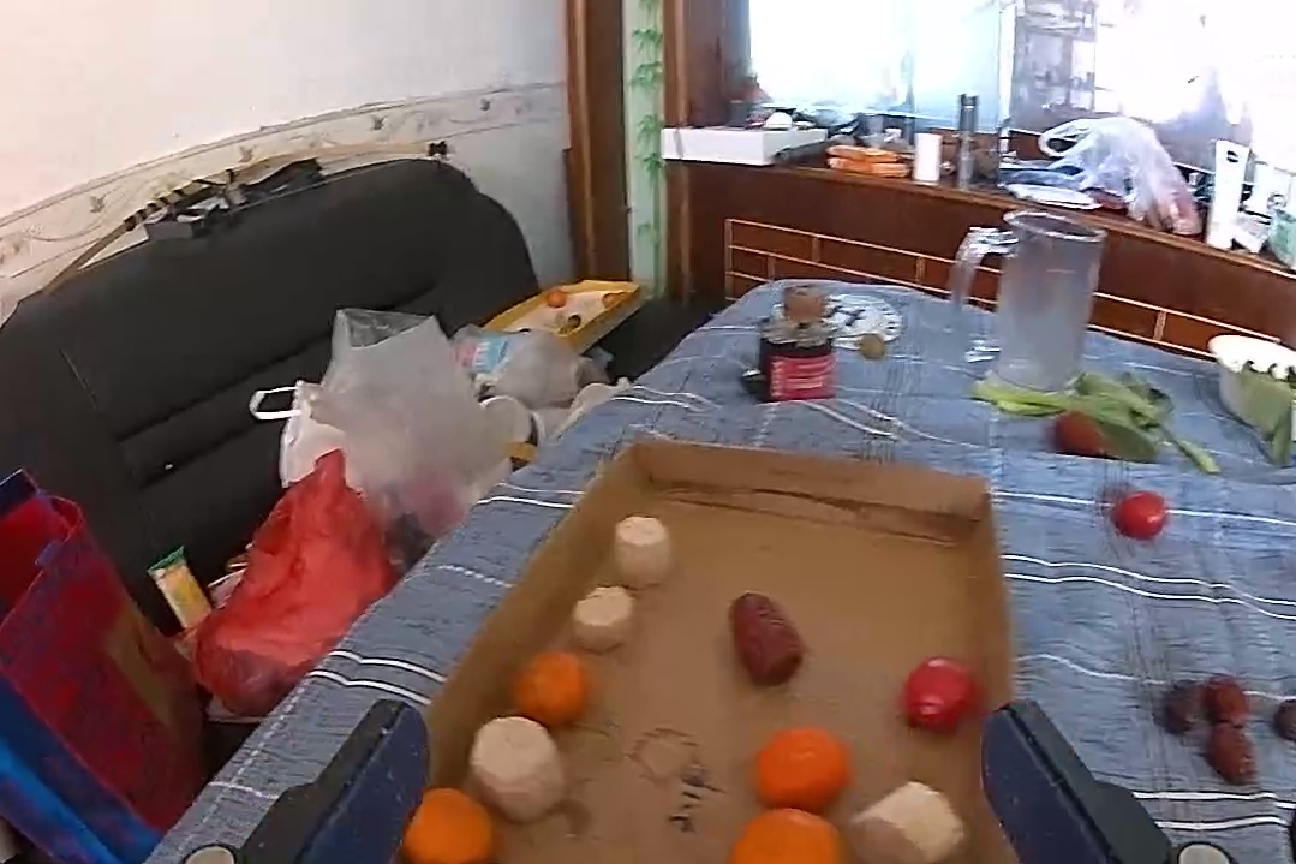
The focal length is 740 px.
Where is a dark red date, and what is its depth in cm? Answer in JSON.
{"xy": [768, 643], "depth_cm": 29.6}
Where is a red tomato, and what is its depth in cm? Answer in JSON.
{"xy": [1141, 518], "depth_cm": 38.6}
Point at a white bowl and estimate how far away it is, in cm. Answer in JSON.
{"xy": [1235, 350], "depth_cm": 56.2}
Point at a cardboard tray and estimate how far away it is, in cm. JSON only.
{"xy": [881, 561], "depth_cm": 37.2}
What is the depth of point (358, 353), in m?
0.714
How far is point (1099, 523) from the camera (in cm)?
40.5
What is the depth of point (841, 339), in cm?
63.6
